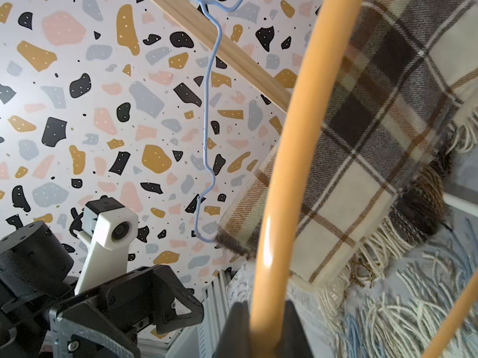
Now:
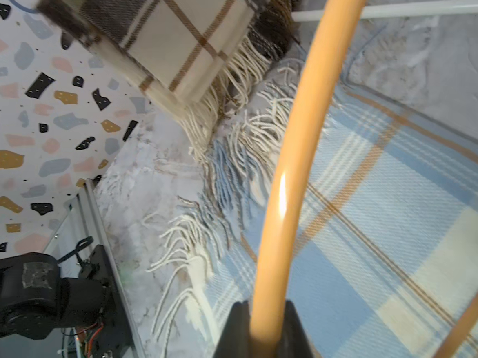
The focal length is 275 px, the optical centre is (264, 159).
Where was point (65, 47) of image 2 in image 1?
[216, 173]
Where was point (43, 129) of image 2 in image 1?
[194, 234]
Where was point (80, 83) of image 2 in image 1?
[223, 199]
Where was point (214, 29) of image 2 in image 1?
[356, 225]
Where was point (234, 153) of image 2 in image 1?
[370, 344]
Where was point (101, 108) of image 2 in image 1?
hidden
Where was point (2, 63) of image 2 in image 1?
[173, 191]
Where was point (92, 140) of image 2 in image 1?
hidden
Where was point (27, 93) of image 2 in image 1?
[186, 209]
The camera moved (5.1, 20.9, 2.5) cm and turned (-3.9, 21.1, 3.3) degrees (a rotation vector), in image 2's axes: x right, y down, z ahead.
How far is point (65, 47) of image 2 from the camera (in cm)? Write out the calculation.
In image 1: (216, 173)
Lens distortion: small, but non-square pixels can throw off triangulation
Estimated depth ≈ 53.6 cm
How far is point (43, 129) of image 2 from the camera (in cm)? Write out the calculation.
In image 1: (194, 234)
Lens distortion: small, but non-square pixels can throw off triangulation
Estimated depth ≈ 56.9 cm
